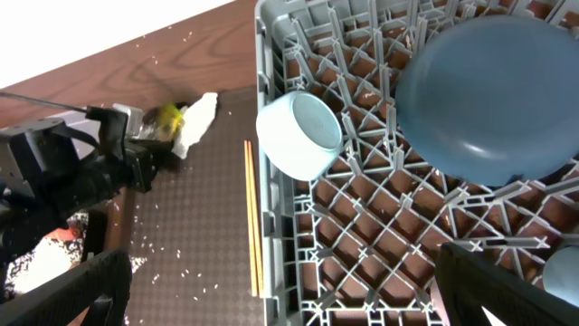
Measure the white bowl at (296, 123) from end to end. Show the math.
Physical size ≈ 10.3 cm
Edges: (272, 102), (328, 167)
Size in the image = √((328 - 272)² + (167 - 102)²) = 86 px
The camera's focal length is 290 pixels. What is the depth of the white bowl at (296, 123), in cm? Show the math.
Distance = focal length × physical size / size in the image = 290 × 10.3 / 86 = 34.7 cm
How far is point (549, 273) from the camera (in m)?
0.296
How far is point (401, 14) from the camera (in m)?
0.451
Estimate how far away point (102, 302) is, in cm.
7.2
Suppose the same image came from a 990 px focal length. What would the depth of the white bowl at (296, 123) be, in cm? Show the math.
Distance = focal length × physical size / size in the image = 990 × 10.3 / 86 = 118.6 cm
